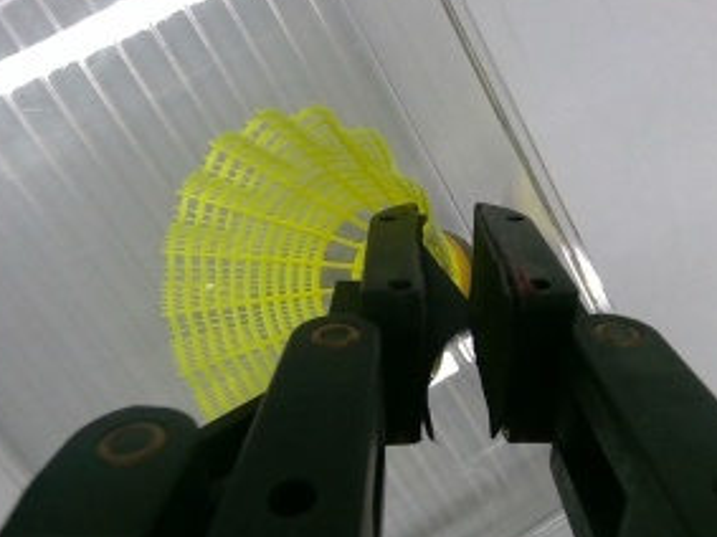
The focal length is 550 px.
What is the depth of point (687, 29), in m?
0.172
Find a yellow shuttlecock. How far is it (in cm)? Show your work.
Pixel: (292, 183)
Edges: (164, 306), (401, 175)
Size in the image = √((401 - 164)² + (306 - 175)²) = 271 px
True size ≈ 7.6 cm
Distance = focal length · true size / size in the image = 550 · 7.6 / 271 = 15.4 cm
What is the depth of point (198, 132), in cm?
15.1
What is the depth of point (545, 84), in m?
0.166
